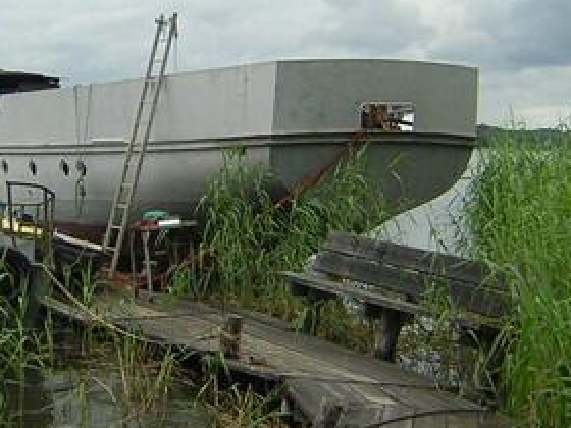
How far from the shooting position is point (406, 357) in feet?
25.4

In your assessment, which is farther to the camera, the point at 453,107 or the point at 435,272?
the point at 453,107

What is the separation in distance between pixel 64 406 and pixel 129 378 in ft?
1.55

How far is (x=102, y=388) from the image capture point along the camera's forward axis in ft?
23.9

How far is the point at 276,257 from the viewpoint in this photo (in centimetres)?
966

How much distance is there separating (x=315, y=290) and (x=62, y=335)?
2.83 m

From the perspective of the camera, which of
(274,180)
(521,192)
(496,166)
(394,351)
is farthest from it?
(274,180)

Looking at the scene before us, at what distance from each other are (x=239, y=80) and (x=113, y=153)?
2094mm

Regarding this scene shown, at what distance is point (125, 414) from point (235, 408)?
707 millimetres

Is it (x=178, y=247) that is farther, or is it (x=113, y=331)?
(x=178, y=247)

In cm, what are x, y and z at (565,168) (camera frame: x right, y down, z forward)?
(140, -24, 567)

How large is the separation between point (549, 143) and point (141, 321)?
3169 millimetres

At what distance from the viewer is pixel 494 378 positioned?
6.45 metres

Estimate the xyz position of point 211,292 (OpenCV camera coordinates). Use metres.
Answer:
(-0.68, 0.71, 10.10)

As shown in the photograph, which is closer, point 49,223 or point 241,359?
point 241,359

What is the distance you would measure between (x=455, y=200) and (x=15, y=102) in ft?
22.4

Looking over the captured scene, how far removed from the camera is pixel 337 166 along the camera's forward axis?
10464 millimetres

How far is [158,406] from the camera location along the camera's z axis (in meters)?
6.79

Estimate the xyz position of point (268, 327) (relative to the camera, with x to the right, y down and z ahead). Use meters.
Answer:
(-0.13, 0.81, 7.99)

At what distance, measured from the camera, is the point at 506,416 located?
211 inches

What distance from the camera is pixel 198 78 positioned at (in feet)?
36.4

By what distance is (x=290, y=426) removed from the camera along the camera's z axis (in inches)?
239

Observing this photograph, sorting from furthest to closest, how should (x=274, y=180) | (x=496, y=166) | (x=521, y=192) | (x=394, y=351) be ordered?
(x=274, y=180), (x=496, y=166), (x=394, y=351), (x=521, y=192)
